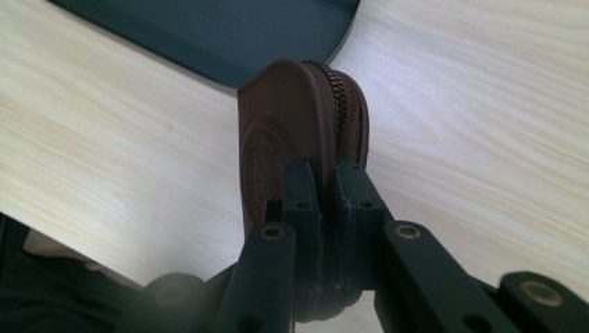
The surface at <509, 143> has a depth from the camera of 0.231 m.
The surface at <115, 242> has a depth from the camera of 0.282 m.
The surface at <461, 197> has a depth from the camera of 0.242 m.
